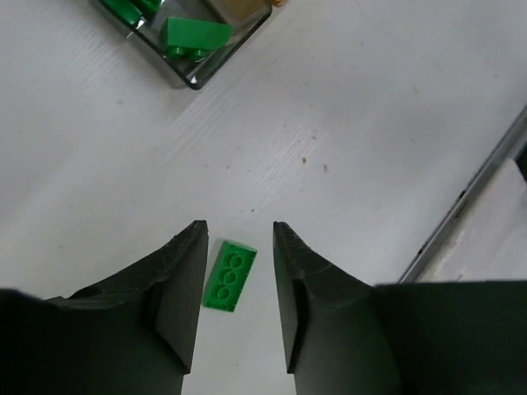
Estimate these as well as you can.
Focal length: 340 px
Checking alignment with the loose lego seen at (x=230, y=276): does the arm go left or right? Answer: Left, as far as I can tell.
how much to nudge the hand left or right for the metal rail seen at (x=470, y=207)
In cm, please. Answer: It's 29.6 centimeters right.
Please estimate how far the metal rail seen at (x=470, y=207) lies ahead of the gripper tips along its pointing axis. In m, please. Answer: 0.180 meters ahead.
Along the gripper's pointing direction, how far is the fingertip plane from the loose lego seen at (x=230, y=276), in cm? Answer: Approximately 5.8 centimeters.
